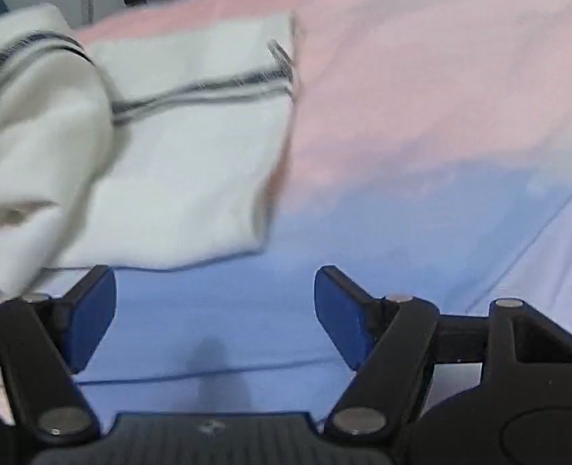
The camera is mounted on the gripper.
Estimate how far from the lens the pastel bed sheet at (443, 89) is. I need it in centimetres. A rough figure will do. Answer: 32 centimetres
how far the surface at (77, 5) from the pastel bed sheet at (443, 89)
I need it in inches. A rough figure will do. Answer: 65 inches
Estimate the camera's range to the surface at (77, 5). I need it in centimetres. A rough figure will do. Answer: 154 centimetres
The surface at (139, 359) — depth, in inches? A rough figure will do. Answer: 9 inches
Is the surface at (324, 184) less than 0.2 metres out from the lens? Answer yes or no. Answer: No
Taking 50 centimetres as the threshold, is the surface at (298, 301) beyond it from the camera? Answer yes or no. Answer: No
